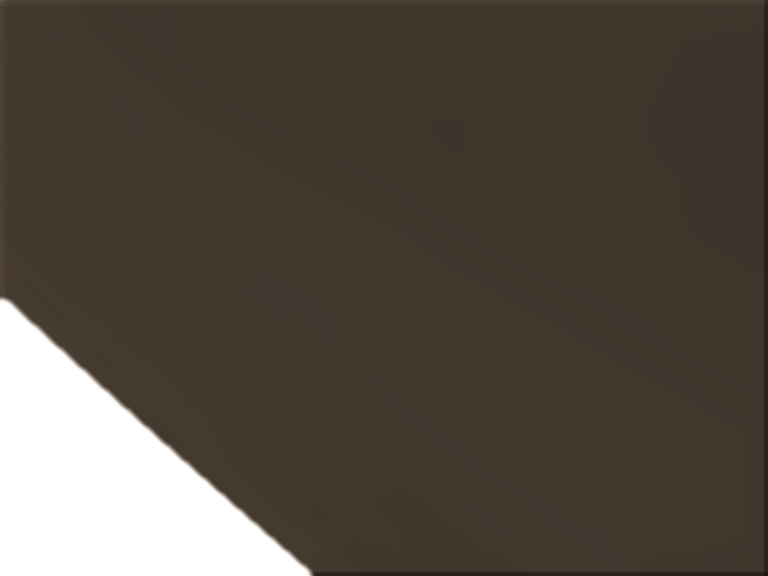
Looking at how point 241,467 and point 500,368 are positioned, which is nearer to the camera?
point 500,368

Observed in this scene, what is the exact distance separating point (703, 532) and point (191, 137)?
0.395 ft

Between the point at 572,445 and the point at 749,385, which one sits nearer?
the point at 749,385

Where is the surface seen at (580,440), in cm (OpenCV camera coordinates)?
(3.6, 2.8, 10.4)

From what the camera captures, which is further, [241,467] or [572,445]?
[241,467]

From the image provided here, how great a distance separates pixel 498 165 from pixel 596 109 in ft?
0.050

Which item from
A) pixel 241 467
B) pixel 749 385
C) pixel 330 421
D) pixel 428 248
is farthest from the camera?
pixel 241 467

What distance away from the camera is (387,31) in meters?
0.066

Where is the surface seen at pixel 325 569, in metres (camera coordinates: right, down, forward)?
(-0.064, 0.310, 0.630)

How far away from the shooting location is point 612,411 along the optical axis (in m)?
0.091

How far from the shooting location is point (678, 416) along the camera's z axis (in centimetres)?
8.2

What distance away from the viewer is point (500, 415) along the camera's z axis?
116 mm

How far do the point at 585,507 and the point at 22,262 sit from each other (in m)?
0.419

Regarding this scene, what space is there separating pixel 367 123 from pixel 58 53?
88 mm

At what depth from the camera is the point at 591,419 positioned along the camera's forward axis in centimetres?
9.7

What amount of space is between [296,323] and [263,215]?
4.1 cm

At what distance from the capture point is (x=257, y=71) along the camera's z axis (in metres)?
0.087

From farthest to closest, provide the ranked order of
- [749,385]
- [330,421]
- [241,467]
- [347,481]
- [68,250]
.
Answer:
[241,467] > [68,250] > [347,481] > [330,421] > [749,385]

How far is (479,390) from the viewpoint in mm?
114

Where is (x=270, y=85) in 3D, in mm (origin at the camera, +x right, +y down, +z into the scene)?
(-17, -31, 87)

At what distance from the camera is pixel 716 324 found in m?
0.067

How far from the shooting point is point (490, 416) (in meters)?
0.119

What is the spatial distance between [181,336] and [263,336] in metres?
0.090
